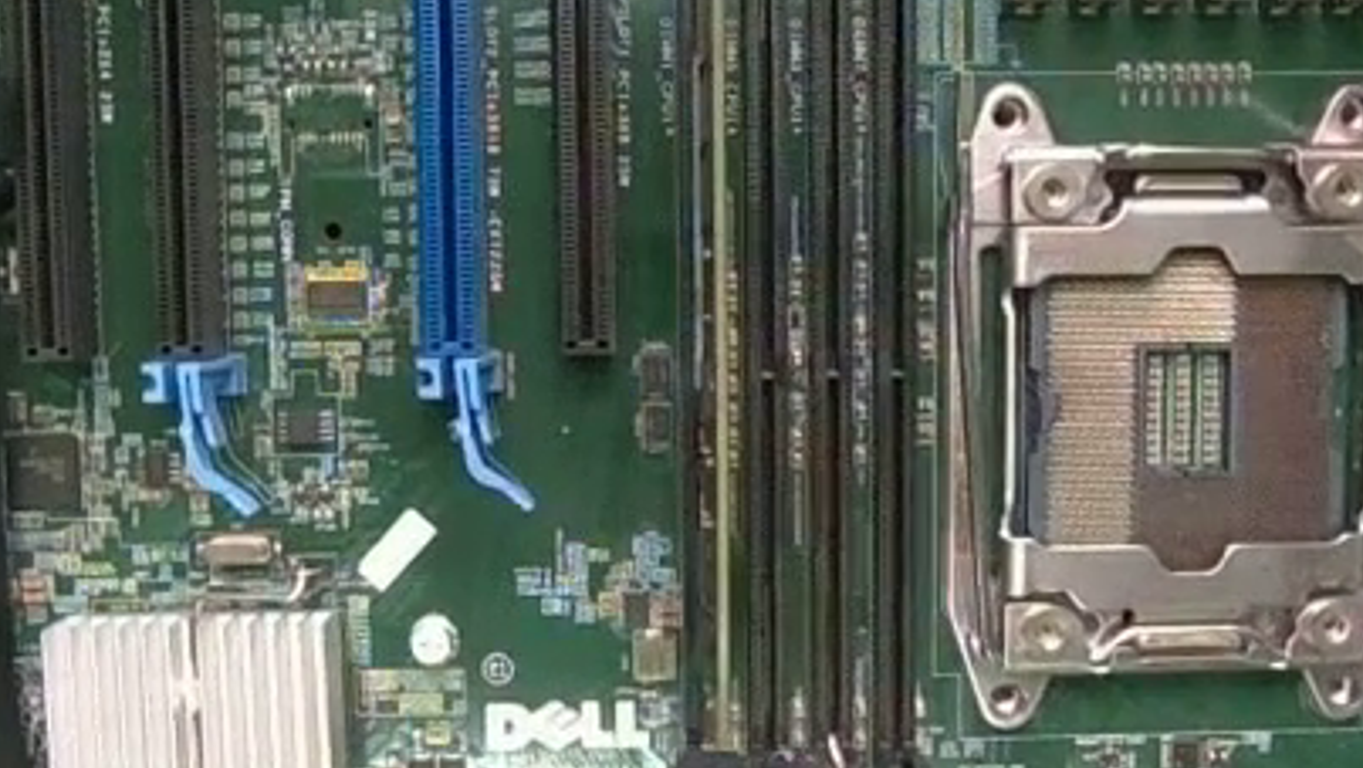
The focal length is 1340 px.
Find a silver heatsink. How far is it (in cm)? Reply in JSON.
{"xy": [191, 725], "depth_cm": 20.8}
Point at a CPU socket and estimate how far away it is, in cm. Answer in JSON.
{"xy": [1182, 377], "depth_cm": 21.3}
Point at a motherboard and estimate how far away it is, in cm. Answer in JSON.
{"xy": [732, 197], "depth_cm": 21.0}
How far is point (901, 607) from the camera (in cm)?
21.3
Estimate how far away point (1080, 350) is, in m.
0.21
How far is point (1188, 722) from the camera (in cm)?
22.0
